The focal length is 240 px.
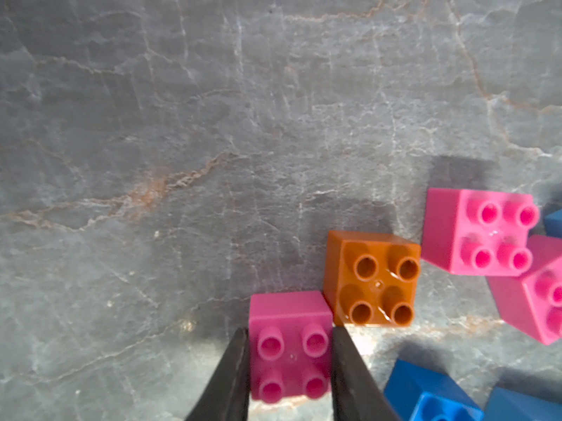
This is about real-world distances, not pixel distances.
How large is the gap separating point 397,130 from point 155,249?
0.381 feet

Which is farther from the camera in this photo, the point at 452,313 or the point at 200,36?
the point at 452,313

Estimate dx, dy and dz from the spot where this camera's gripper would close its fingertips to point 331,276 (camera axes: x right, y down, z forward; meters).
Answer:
(0.020, -0.024, 0.002)

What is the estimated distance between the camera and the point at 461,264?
0.307ft

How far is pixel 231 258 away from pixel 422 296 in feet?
0.308

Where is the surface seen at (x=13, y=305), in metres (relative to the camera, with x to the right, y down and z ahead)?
(-0.109, 0.036, 0.098)

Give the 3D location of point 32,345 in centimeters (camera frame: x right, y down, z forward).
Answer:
(-10.4, 5.3, 10.1)

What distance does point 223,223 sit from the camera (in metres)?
0.102

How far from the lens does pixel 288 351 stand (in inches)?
3.40

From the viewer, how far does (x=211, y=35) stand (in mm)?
94

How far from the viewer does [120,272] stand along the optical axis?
10.1cm

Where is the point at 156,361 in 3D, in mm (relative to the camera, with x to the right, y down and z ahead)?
(-55, 63, 107)

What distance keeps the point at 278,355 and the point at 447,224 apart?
0.081 m

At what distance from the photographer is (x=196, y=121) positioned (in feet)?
0.317

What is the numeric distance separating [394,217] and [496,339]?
85 millimetres

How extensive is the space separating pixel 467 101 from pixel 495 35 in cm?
3.0

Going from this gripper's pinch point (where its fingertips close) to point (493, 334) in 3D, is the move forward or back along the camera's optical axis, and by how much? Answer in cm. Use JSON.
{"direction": "forward", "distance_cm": 2.6}

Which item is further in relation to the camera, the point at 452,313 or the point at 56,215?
the point at 452,313

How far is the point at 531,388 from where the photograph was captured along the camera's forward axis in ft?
0.416

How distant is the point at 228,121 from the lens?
0.098 meters

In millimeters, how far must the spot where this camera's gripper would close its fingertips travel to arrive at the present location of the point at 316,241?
41

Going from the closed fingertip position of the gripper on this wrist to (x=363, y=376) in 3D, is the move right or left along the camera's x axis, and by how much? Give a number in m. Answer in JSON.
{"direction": "right", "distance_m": 0.022}

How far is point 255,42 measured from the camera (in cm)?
9.5
